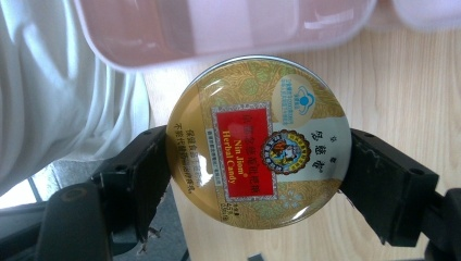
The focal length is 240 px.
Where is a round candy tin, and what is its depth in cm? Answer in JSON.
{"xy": [259, 143], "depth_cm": 8.3}
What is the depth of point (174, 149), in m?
0.09
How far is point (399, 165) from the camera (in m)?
0.07
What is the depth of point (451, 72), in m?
0.26
